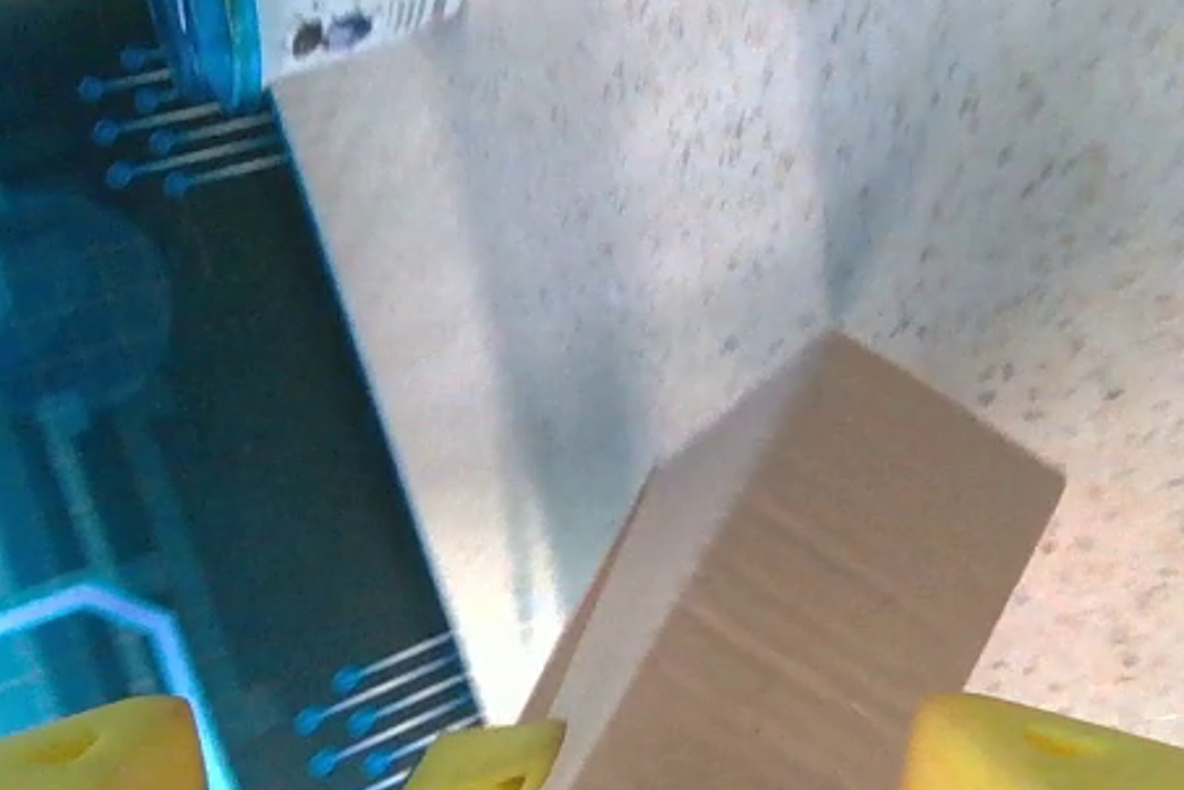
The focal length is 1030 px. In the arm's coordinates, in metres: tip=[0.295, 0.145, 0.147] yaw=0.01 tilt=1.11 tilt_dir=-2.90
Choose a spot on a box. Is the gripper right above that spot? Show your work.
Box: at (808, 574)
Going straight down, the gripper lands: right of the image
Offset right in the image ~ -0.021 m
Offset up in the image ~ -0.026 m
Image right, in the arm's axes = (cos(yaw), sin(yaw)) = (cos(0.01), sin(0.01)) = (1.000, 0.010)
Image up, in the arm's axes = (-sin(yaw), cos(yaw)) = (-0.010, 1.000)
Move = offset right * image right + offset up * image up = -0.021 * (1.000, 0.010) + (-0.026) * (-0.010, 1.000) = (-0.021, -0.026) m
Goal = tip + move = (0.295, 0.145) + (-0.021, -0.026) = (0.274, 0.119) m
Distance to move = sqrt((-0.021)**2 + (-0.026)**2) = 0.033 m
Lined up (within 0.02 m)? 0.033 >= 0.02, so no
